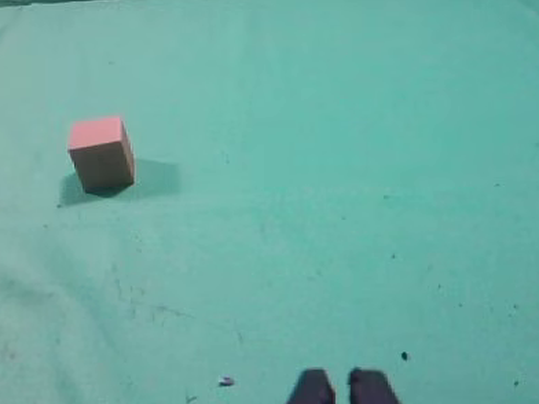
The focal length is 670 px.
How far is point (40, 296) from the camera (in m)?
0.34
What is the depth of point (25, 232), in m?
0.38
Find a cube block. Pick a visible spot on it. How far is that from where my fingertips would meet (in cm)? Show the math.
Where the fingertips would meet: pixel (336, 369), depth ~ 12.1 cm
Cube block: pixel (99, 149), depth ~ 39.2 cm
Forward = object depth - fingertip depth = 39.2 - 12.1 = 27.1 cm
Right of the fingertips ~ -13.9 cm
Down from the fingertips ~ -7.1 cm
Total distance = sqrt(forward**2 + right**2 + down**2) = sqrt(27.1**2 + (-13.9)**2 + (-7.1)**2) = 31.3 cm
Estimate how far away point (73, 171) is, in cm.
42.6
